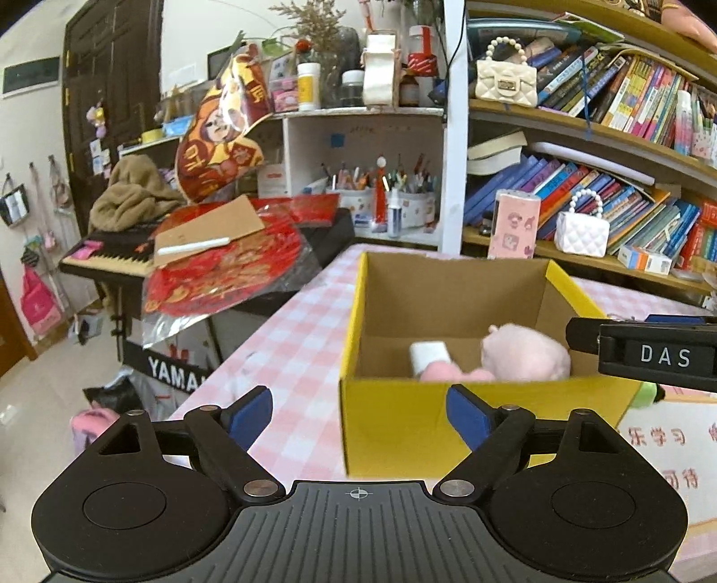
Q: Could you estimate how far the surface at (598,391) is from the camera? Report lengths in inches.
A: Approx. 7.5 inches.
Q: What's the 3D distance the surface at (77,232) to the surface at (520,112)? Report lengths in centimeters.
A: Approx. 255.4 centimeters.
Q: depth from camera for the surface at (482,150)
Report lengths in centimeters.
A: Approx. 60.6 centimeters.
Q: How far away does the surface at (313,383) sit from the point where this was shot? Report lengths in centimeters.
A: Approx. 35.8 centimeters.
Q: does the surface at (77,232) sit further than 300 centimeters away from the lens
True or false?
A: False.
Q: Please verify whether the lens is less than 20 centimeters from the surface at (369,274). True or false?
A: False.
